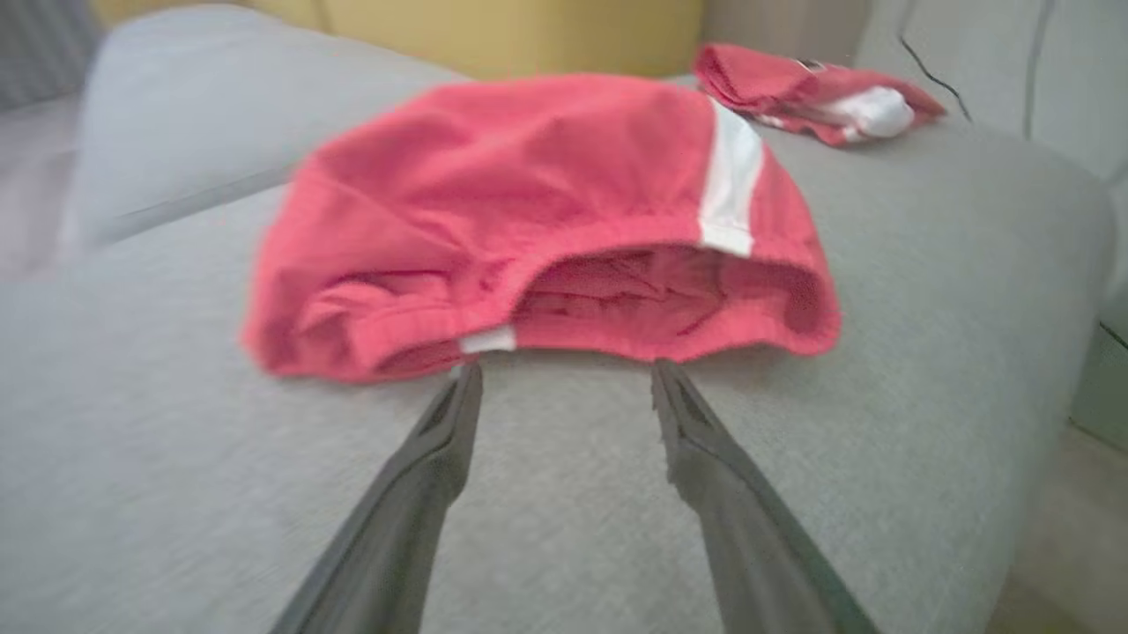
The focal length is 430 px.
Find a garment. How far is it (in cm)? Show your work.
Position in the image: (558, 212)
Edges: (264, 241), (805, 207)
Apparent size = sqrt((805 - 264)**2 + (241 - 207)**2) = 542 px
Actual size ~ 21.9 cm
Distance = focal length * actual size / apparent size = 430 * 21.9 / 542 = 17.4 cm
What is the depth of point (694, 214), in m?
0.170
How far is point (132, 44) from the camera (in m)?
1.009
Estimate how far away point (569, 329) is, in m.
0.178
